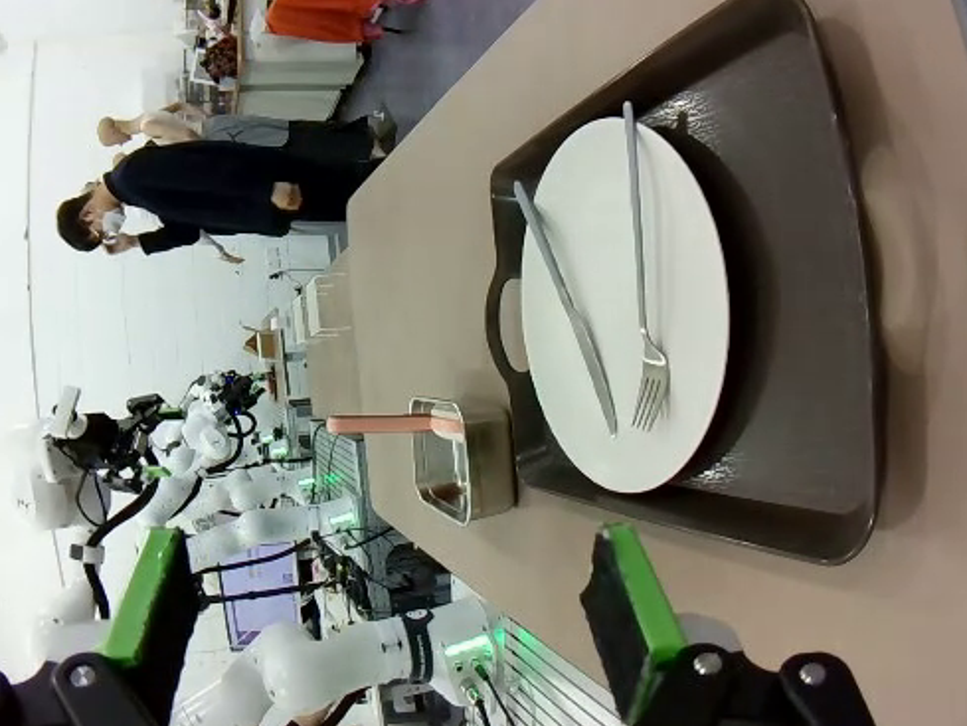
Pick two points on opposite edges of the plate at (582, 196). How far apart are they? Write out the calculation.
Physical span: about 23.8 cm
Opposite edges: (625, 147), (625, 491)
Apparent span = 491 - 147 = 344 px
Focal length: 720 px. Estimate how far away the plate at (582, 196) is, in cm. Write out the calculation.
Depth = focal length * physical span / apparent span = 720 * 23.8 / 344 = 49.8 cm
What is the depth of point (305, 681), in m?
1.034
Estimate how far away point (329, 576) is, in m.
2.817
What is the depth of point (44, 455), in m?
0.938
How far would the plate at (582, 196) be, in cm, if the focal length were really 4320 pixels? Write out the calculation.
Depth = focal length * physical span / apparent span = 4320 * 23.8 / 344 = 298.9 cm
